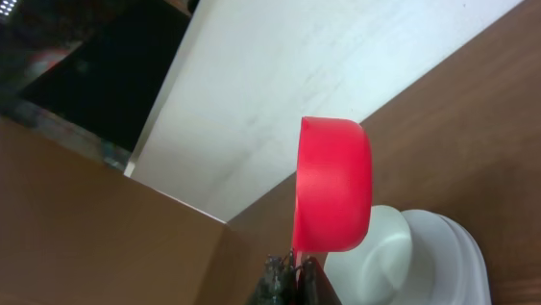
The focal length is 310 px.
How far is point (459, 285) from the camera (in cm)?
26.4
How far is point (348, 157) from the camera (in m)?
0.096
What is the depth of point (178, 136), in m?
0.830
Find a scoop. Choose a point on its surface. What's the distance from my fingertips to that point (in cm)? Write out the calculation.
Where the fingertips would meet: at (297, 272), depth ≈ 9.5 cm
Scoop: at (333, 164), depth ≈ 9.5 cm
Ahead = object depth − fingertip depth = 9.5 − 9.5 = 0.0 cm
Right of the fingertips ≈ 1.1 cm
Down from the fingertips ≈ -3.3 cm
Distance = √(ahead² + right² + down²) = √(0.0² + 1.1² + (-3.3)²) = 3.5 cm
